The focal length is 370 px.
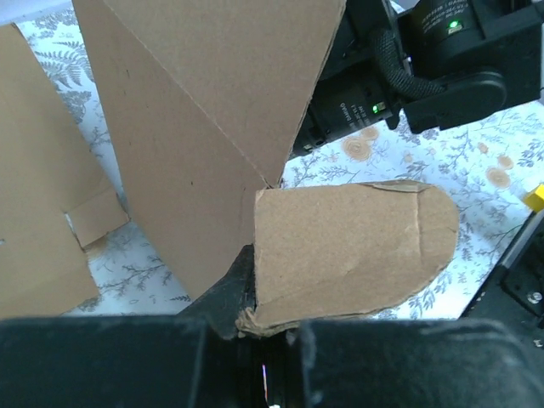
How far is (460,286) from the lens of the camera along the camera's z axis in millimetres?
437

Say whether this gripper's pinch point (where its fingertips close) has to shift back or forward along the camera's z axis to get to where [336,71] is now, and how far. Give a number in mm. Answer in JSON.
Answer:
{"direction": "forward", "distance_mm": 77}

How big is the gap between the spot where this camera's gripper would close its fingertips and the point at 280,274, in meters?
0.066

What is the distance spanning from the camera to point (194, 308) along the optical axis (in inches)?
3.26

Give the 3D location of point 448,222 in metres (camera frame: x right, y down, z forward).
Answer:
(0.041, 0.004, 0.085)

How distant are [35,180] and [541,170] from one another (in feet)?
2.309

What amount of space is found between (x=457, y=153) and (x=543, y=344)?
27.7 cm

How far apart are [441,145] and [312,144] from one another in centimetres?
36.9

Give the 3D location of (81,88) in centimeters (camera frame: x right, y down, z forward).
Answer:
(-25.7, -15.5, 48.9)

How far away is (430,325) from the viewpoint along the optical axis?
0.033 meters

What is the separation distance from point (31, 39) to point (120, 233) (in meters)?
0.344

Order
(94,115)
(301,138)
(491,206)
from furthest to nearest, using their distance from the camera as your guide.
(491,206) > (94,115) > (301,138)

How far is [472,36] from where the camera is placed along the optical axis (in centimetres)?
19.7

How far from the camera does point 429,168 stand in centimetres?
52.5

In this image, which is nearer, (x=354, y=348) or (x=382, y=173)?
(x=354, y=348)

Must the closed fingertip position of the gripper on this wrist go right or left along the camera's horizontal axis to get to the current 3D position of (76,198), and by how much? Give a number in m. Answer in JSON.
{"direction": "left", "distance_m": 0.214}

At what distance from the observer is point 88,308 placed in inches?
13.90

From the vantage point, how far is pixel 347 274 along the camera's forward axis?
81 mm

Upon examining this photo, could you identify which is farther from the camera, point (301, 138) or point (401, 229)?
point (301, 138)

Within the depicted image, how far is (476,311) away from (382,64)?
0.343 m

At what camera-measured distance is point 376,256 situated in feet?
0.269

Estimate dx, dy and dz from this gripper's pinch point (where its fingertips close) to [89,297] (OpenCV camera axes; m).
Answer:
(-0.177, 0.071, 0.207)

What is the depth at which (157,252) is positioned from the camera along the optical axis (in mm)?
379

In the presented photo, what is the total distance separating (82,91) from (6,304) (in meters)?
0.287

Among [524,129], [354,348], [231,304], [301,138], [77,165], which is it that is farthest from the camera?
[524,129]

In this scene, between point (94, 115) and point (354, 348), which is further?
point (94, 115)

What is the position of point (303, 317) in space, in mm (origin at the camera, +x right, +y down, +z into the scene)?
(6, 24, 77)
